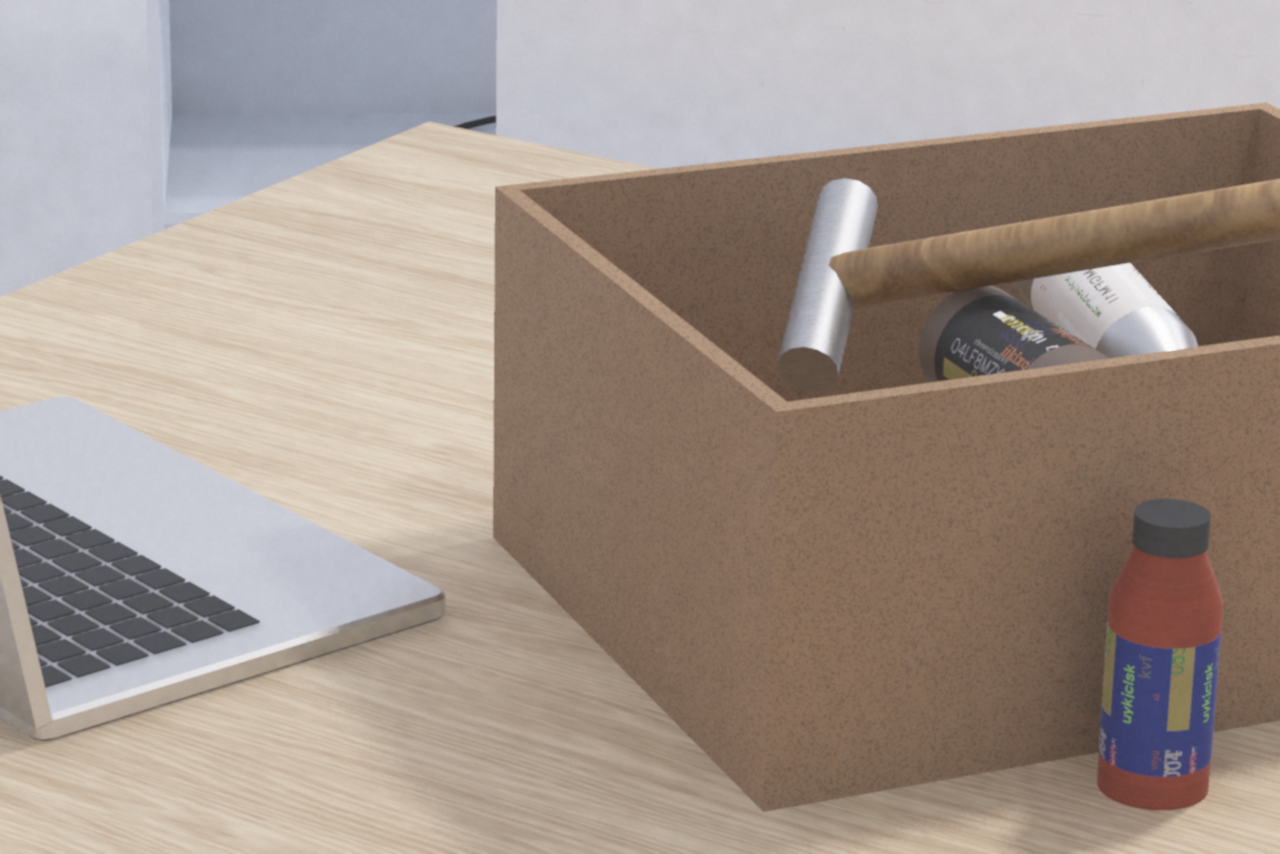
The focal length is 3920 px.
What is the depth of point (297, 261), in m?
2.174
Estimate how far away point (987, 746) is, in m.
1.587
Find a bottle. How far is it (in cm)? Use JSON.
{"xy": [1161, 662], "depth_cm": 153.9}
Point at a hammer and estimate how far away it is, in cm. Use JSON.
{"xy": [989, 257], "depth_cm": 168.8}
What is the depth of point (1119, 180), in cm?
187.0
